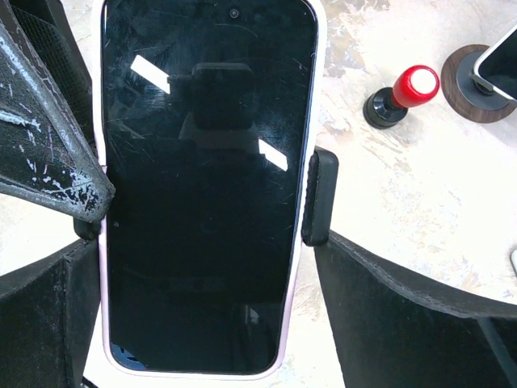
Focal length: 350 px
Sweeping a ruler's edge top-to-bottom across the picture, which object does it meet first, the red-topped knob or the phone?
A: the red-topped knob
B: the phone
A: the red-topped knob
Is the red-topped knob's pixel x-coordinate greater than half the image width?
A: yes
B: no
A: yes
Numbering the items starting from the image's left edge, which gets number 1, the phone or the red-topped knob?
A: the red-topped knob
B: the phone
B: the phone
Sliding a ruler held flat across the picture from its top edge downward, which of the red-topped knob or the phone does the ruler reach first?
A: the red-topped knob
B: the phone
A: the red-topped knob
If a cord tied at the lens exactly reached the red-topped knob, would it be too short for the phone?
A: no
B: yes
A: no
